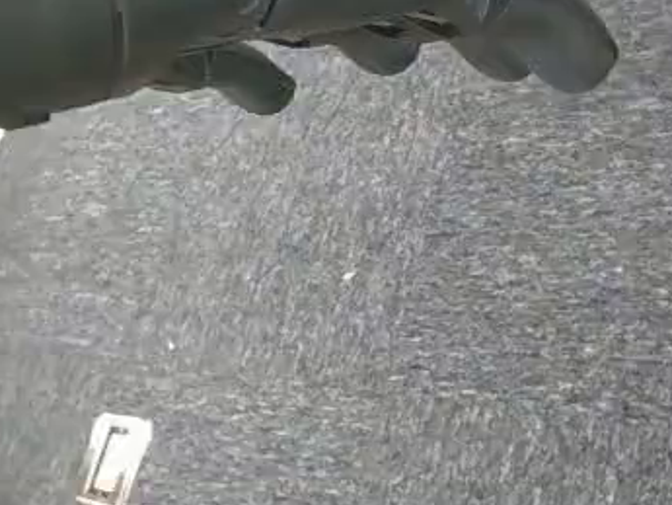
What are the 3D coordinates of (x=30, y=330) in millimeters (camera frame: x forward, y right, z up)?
(1216, -432, -112)

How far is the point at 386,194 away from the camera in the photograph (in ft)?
2.81

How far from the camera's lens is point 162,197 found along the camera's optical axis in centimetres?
112.7

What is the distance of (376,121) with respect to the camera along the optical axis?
91.1 cm

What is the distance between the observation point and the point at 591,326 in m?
0.64

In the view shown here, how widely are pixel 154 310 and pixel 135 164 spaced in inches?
10.53

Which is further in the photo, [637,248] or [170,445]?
[170,445]

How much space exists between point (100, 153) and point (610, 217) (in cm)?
84.9

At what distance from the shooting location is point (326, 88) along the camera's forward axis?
994mm

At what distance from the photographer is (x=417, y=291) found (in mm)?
774

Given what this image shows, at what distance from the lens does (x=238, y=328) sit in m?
0.92

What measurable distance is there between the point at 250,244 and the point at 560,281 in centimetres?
40.5

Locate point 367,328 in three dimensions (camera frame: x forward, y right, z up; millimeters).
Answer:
(797, 31, -73)

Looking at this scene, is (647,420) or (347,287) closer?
(647,420)

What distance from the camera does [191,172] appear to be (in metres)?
1.11

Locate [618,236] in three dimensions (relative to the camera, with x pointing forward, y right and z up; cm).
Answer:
(65.9, 22.8, 1.3)

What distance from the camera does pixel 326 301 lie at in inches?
33.36

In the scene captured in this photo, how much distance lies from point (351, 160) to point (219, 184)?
217 millimetres

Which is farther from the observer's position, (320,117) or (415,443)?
(320,117)

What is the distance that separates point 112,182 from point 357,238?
0.51 metres

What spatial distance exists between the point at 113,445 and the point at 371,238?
0.41 m
